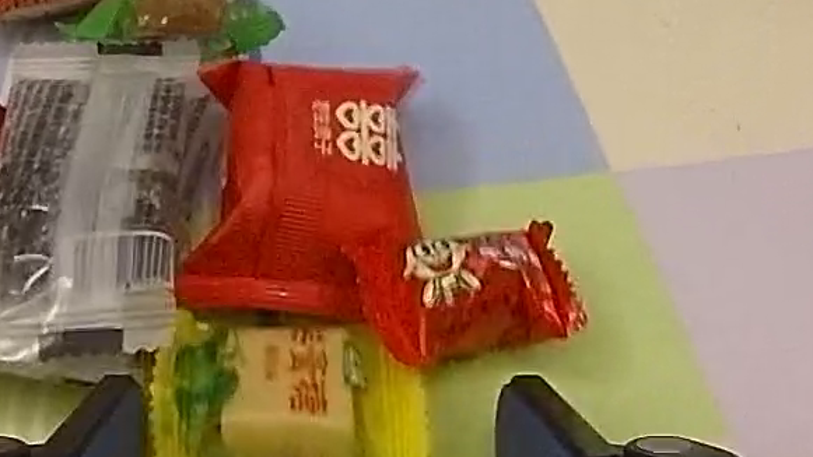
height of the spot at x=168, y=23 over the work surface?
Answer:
0.022 meters
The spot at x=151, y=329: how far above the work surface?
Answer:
0.018 meters
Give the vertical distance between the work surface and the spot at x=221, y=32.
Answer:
0.019 meters
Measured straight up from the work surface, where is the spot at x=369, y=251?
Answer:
0.017 meters
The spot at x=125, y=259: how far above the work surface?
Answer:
0.021 meters
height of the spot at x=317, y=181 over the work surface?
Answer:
0.020 meters
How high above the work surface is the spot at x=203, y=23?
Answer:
0.021 meters
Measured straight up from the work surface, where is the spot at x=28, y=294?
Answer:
0.020 meters
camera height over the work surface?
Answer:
0.149 meters
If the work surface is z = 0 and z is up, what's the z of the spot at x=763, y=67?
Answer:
0.000 meters
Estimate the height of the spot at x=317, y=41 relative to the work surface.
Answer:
0.000 meters
